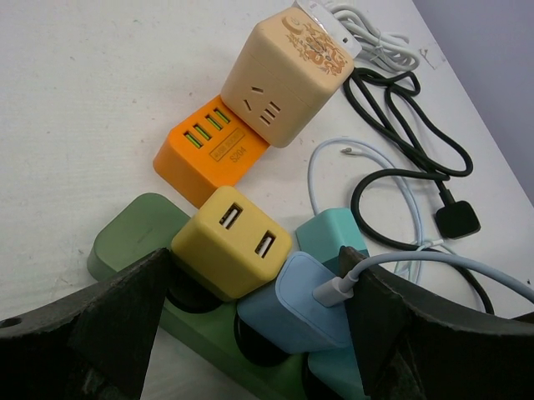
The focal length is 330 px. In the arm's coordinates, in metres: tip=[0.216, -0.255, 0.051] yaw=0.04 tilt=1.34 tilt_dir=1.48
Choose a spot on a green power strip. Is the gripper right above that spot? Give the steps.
Green power strip: at (147, 225)
Spot straight below the gripper: (254, 256)
Gap right in the picture ≈ -0.045 m
Gap up in the picture ≈ 0.017 m
Picture right, in the arm's axes = (cos(yaw), sin(yaw)) = (cos(0.04), sin(0.04)) = (0.999, 0.040)
Picture up, in the arm's axes = (-sin(yaw), cos(yaw)) = (-0.040, 0.999)
Move = gap right × picture right + gap up × picture up = -0.045 × (0.999, 0.040) + 0.017 × (-0.040, 0.999) = (-0.046, 0.015) m
Goal = tip + move = (0.216, -0.255) + (-0.046, 0.015) = (0.170, -0.240) m
Length of the move = √((-0.046)² + 0.015²) = 0.048 m
Lined up (within 0.02 m)? 0.048 ≥ 0.02, so no
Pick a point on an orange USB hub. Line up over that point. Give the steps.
Orange USB hub: at (206, 153)
Spot straight below the gripper: (254, 256)
Gap right in the picture ≈ -0.019 m
Gap up in the picture ≈ 0.068 m
Picture right, in the arm's axes = (cos(yaw), sin(yaw)) = (cos(0.04), sin(0.04)) = (0.999, 0.040)
Picture up, in the arm's axes = (-sin(yaw), cos(yaw)) = (-0.040, 0.999)
Move = gap right × picture right + gap up × picture up = -0.019 × (0.999, 0.040) + 0.068 × (-0.040, 0.999) = (-0.022, 0.067) m
Goal = tip + move = (0.216, -0.255) + (-0.022, 0.067) = (0.194, -0.188) m
Length of the move = √((-0.022)² + 0.067²) = 0.071 m
Already lined up (within 0.02 m)? 0.071 ≥ 0.02, so no
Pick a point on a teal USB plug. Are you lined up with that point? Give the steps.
Teal USB plug: at (332, 229)
Spot straight below the gripper: (254, 256)
Gap right in the picture ≈ 0.066 m
Gap up in the picture ≈ 0.034 m
Picture right, in the arm's axes = (cos(yaw), sin(yaw)) = (cos(0.04), sin(0.04)) = (0.999, 0.040)
Picture up, in the arm's axes = (-sin(yaw), cos(yaw)) = (-0.040, 0.999)
Move = gap right × picture right + gap up × picture up = 0.066 × (0.999, 0.040) + 0.034 × (-0.040, 0.999) = (0.065, 0.037) m
Goal = tip + move = (0.216, -0.255) + (0.065, 0.037) = (0.281, -0.218) m
Length of the move = √(0.065² + 0.037²) = 0.075 m
Lined up (within 0.02 m)? 0.075 ≥ 0.02, so no
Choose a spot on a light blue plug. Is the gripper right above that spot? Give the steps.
Light blue plug: at (282, 312)
Spot straight below the gripper: (254, 256)
Gap right in the picture ≈ 0.009 m
Gap up in the picture ≈ -0.024 m
Picture right, in the arm's axes = (cos(yaw), sin(yaw)) = (cos(0.04), sin(0.04)) = (0.999, 0.040)
Picture up, in the arm's axes = (-sin(yaw), cos(yaw)) = (-0.040, 0.999)
Move = gap right × picture right + gap up × picture up = 0.009 × (0.999, 0.040) + (-0.024) × (-0.040, 0.999) = (0.010, -0.024) m
Goal = tip + move = (0.216, -0.255) + (0.010, -0.024) = (0.226, -0.279) m
Length of the move = √(0.010² + (-0.024)²) = 0.026 m
Lined up (within 0.02 m)? 0.026 ≥ 0.02, so no
